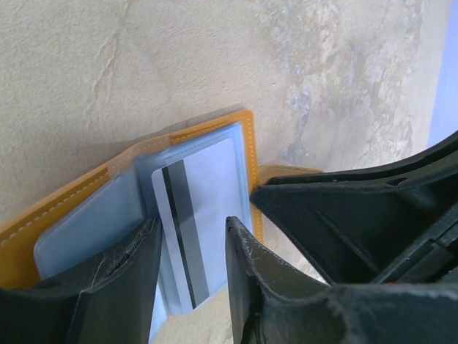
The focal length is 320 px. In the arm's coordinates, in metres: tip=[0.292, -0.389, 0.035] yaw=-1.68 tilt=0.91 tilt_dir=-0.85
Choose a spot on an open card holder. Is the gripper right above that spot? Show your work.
Open card holder: at (78, 191)
Where the gripper would land: (178, 217)
Offset right in the picture ≈ -0.045 m
Offset up in the picture ≈ 0.020 m
Picture right, in the arm's axes = (cos(yaw), sin(yaw)) = (cos(-1.68), sin(-1.68)) = (-0.109, -0.994)
Picture up, in the arm's axes = (-sin(yaw), cos(yaw)) = (0.994, -0.109)
Move = offset right · picture right + offset up · picture up = -0.045 · (-0.109, -0.994) + 0.020 · (0.994, -0.109) = (0.025, 0.043) m
Goal = tip + move = (0.292, -0.389) + (0.025, 0.043) = (0.317, -0.346) m
Distance to move = √(0.025² + 0.043²) = 0.050 m
Lined up (within 0.02 m)? 0.050 ≥ 0.02, so no
